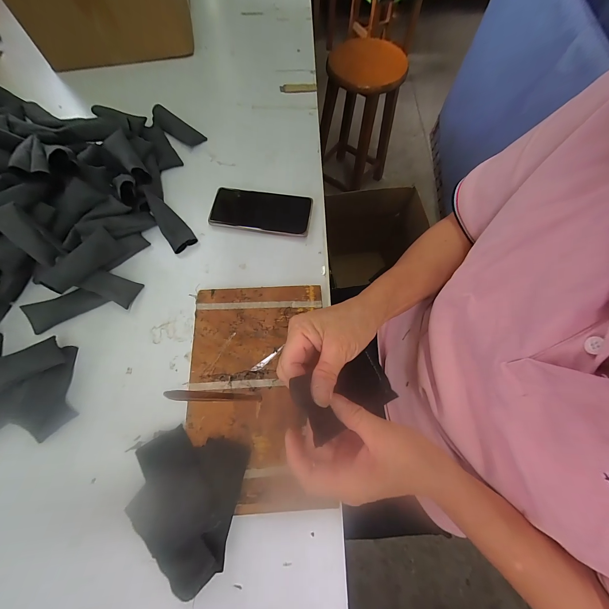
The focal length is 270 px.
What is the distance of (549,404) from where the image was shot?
19.5 cm

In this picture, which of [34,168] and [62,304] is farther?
[62,304]

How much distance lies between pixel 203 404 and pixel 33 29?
0.794 m

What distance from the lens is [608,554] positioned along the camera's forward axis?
0.165 m

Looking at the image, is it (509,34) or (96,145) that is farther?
(509,34)

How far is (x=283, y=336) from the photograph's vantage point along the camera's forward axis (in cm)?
37.1

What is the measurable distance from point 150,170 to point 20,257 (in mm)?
226

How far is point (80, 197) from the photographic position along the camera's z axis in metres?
0.381

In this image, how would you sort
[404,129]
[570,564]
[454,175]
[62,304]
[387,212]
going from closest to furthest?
1. [570,564]
2. [62,304]
3. [387,212]
4. [454,175]
5. [404,129]

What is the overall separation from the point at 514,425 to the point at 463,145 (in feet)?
4.965

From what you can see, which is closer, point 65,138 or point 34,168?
point 34,168

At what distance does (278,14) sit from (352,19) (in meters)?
1.259

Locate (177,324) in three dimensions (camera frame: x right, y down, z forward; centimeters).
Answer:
(-18.0, 2.9, 38.6)

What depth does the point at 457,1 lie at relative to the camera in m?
1.510

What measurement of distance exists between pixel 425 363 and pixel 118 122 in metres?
0.595

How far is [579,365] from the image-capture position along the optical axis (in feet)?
0.582

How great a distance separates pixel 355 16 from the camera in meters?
1.472

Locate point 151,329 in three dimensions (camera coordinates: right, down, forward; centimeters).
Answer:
(-21.7, 3.5, 38.3)

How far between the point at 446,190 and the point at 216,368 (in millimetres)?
1431

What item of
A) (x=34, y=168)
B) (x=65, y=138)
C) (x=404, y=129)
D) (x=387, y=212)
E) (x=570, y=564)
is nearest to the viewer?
(x=570, y=564)

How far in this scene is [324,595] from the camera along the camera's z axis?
11.19 inches

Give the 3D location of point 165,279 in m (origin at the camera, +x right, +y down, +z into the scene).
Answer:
(-0.211, -0.037, 0.411)

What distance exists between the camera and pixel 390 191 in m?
0.897
